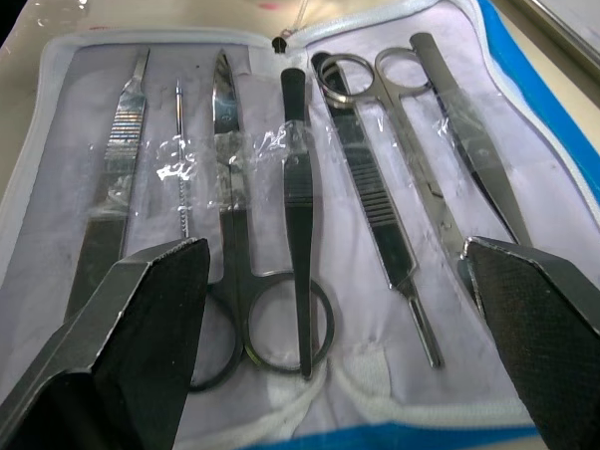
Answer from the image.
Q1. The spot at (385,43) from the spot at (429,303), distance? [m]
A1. Estimated: 0.112 metres.

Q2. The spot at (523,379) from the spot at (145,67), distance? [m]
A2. Estimated: 0.163 metres.

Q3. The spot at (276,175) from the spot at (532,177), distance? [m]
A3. Estimated: 0.080 metres.

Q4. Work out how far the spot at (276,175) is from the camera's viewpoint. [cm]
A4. The spot at (276,175) sits about 12.5 centimetres away.

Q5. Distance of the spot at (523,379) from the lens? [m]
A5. Approximately 0.082 metres.

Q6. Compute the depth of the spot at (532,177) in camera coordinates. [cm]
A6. Looks like 12.3 centimetres.

